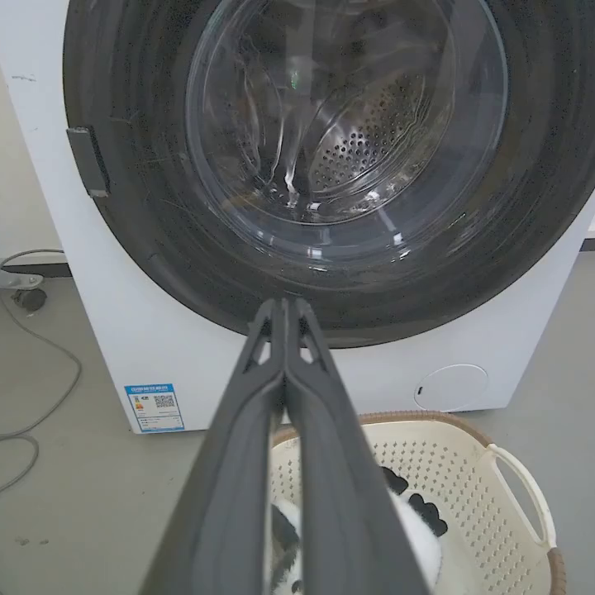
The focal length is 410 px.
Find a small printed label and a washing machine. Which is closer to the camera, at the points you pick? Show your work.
Small printed label: at (151, 397), depth ~ 59.9 cm
Washing machine: at (339, 151), depth ~ 45.2 cm
Compare the depths: 45.2 < 59.9
Answer: washing machine
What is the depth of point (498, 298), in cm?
52.9
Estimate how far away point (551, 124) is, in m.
0.365
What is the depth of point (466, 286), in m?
0.456
